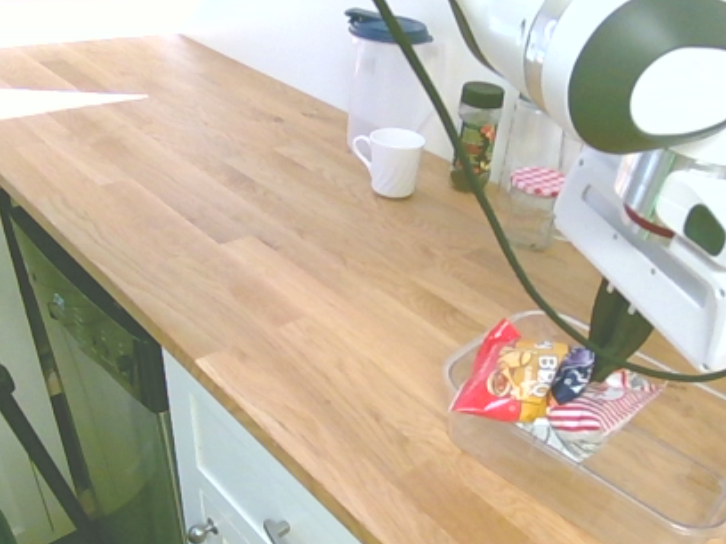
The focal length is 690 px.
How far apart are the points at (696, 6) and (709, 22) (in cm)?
0.9
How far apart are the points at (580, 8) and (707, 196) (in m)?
0.142
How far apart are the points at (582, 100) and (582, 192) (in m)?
0.194
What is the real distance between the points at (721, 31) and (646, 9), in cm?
3.8
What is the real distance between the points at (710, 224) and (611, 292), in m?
0.130
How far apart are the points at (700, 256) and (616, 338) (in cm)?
12.2
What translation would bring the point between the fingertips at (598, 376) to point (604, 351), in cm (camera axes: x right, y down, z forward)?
-0.5, -2.1, -3.0
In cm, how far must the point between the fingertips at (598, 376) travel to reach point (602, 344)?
3.9
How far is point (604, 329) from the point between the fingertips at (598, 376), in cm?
5.2
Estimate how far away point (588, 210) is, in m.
0.532
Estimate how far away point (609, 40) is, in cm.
32.7
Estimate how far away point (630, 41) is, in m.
0.324
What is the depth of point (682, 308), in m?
0.463
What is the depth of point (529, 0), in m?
0.371
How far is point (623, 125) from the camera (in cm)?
34.9
